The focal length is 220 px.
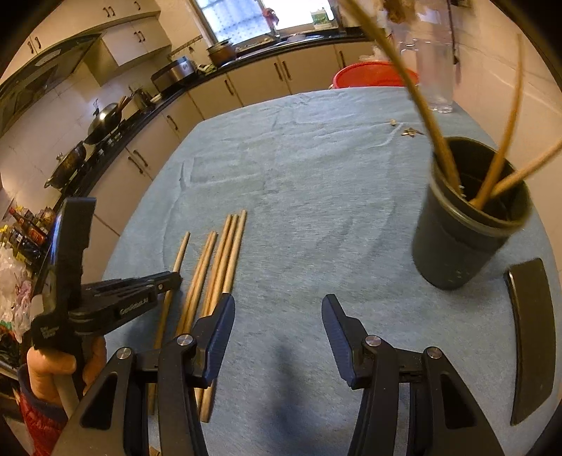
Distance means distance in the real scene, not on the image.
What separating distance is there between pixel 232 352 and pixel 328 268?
115 millimetres

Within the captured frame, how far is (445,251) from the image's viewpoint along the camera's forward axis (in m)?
0.112

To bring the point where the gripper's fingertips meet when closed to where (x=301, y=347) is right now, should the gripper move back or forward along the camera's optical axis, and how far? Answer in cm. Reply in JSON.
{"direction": "forward", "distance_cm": 3.0}

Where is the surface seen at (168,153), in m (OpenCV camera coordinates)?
(-0.676, -0.561, 1.148)

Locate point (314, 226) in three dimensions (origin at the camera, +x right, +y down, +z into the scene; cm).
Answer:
(3.9, -1.7, 21.9)

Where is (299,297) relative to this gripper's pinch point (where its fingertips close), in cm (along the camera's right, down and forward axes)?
(1.9, 1.1, 5.5)

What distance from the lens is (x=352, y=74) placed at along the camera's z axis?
627 millimetres

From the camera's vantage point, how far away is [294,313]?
0.581ft

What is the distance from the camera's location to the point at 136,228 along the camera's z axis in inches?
13.35

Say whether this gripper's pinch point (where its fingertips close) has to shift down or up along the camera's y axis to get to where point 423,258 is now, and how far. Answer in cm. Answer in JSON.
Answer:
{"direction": "up", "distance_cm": 2.4}

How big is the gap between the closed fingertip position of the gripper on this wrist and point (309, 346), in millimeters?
60

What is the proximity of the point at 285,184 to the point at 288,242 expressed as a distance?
9.0 cm

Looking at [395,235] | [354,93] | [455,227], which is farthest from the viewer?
[354,93]

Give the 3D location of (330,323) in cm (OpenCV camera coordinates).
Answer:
(2.7, 4.0, 10.0)

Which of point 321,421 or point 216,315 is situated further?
point 321,421

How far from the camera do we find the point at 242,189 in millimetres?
290

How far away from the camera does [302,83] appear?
1.116 meters

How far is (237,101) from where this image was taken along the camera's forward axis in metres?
1.297

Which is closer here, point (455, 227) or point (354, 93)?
point (455, 227)

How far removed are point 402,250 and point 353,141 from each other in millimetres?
188

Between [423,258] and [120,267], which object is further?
[120,267]

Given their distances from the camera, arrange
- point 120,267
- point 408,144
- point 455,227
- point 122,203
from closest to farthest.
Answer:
point 455,227 < point 408,144 < point 120,267 < point 122,203

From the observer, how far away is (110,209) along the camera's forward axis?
79.5cm

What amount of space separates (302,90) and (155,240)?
1.381 meters

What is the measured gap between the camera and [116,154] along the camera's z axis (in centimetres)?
79.4

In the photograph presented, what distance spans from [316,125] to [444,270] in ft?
1.015
